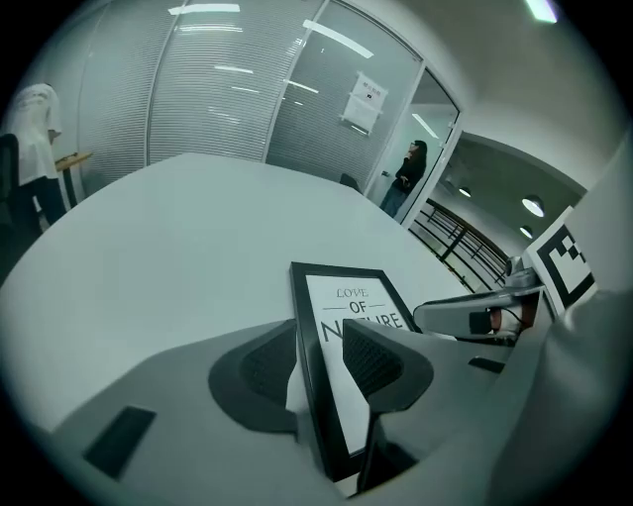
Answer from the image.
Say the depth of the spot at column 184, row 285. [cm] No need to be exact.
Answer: 12 cm
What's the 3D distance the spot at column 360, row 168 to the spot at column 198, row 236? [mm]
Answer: 1588 mm
